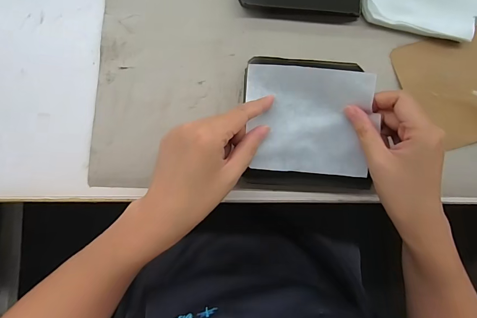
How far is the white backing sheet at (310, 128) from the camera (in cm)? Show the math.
Endpoints: (244, 100), (373, 100)
Physical size ≈ 12.5 cm
Size in pixels = 373 − 244 = 129 px
Focal length ≈ 320 px
Depth = focal length × physical size / size in pixels = 320 × 12.5 / 129 = 31.0 cm
